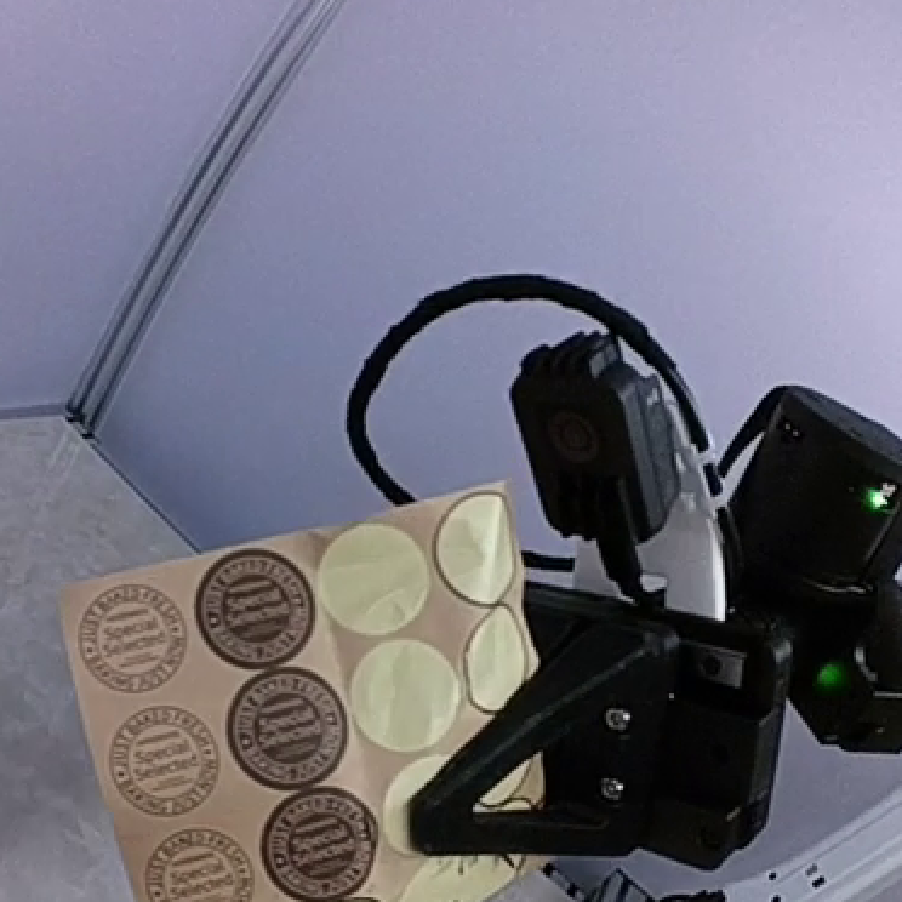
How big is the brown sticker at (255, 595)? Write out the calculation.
Actual size: about 2.5 cm
Edges: (255, 551), (255, 665)
Size in pixels = 665 - 551 = 114 px
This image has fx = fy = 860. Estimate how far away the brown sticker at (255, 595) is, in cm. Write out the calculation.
Distance = focal length * actual size / size in pixels = 860 * 2.5 / 114 = 18.9 cm
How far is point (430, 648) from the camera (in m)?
0.196
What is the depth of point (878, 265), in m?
0.574
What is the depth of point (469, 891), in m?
0.209
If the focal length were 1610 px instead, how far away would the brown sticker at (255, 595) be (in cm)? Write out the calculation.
Distance = focal length * actual size / size in pixels = 1610 * 2.5 / 114 = 35.3 cm
